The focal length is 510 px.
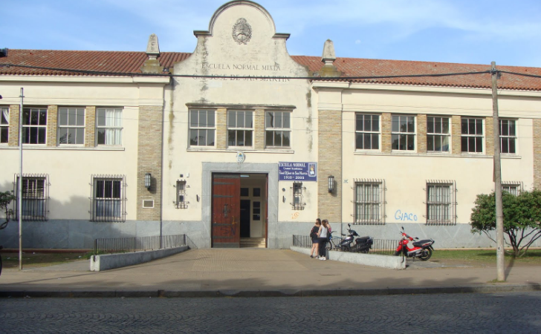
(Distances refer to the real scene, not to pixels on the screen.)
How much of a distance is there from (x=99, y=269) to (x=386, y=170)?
14208 mm

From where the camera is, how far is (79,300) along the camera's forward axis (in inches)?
442

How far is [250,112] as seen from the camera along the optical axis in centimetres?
2373

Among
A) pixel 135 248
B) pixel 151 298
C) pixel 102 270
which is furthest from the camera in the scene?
pixel 135 248

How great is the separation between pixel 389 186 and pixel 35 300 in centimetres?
1700

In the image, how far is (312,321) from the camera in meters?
8.94

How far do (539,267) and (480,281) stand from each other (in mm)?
4463

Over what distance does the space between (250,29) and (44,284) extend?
50.1 ft

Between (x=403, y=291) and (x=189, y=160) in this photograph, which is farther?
(x=189, y=160)

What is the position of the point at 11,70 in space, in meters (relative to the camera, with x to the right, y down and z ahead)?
(-11.79, -4.41, 23.30)

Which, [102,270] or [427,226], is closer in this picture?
[102,270]

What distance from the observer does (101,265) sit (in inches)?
592

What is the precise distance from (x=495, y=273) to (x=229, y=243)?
39.0ft

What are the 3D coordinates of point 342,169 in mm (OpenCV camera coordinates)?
(3364, 121, 23766)

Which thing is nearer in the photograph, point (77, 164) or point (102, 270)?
point (102, 270)

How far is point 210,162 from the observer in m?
23.3

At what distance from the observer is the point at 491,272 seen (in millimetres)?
15383

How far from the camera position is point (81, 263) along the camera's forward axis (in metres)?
17.3

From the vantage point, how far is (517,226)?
18.5m

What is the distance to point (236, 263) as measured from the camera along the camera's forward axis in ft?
57.3

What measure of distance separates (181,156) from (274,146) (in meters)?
4.28

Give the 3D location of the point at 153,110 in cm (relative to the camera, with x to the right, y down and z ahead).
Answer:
(-528, -256, 2309)

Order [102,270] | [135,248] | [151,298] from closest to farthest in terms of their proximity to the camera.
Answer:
[151,298] → [102,270] → [135,248]
